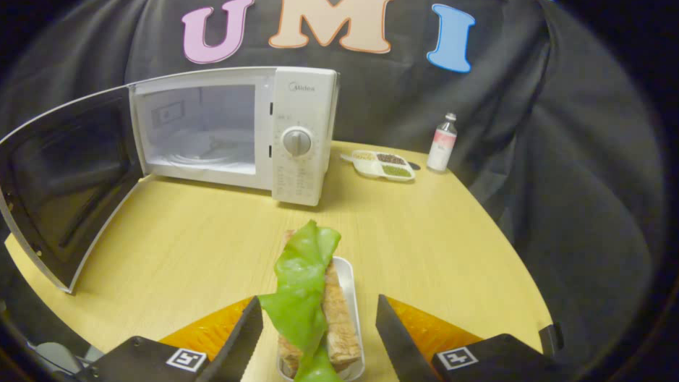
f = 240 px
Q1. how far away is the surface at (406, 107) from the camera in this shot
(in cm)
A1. I'd say 69.0 centimeters.

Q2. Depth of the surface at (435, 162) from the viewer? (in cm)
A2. The surface at (435, 162) sits about 64.0 centimeters away.

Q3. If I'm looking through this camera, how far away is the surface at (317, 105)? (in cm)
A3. It's about 30.7 centimeters away.

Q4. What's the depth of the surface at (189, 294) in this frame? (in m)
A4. It's roughly 0.226 meters from the lens.

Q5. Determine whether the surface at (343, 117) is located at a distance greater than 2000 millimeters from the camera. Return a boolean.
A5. False

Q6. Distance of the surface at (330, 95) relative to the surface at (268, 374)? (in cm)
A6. Roughly 40.0 centimeters.

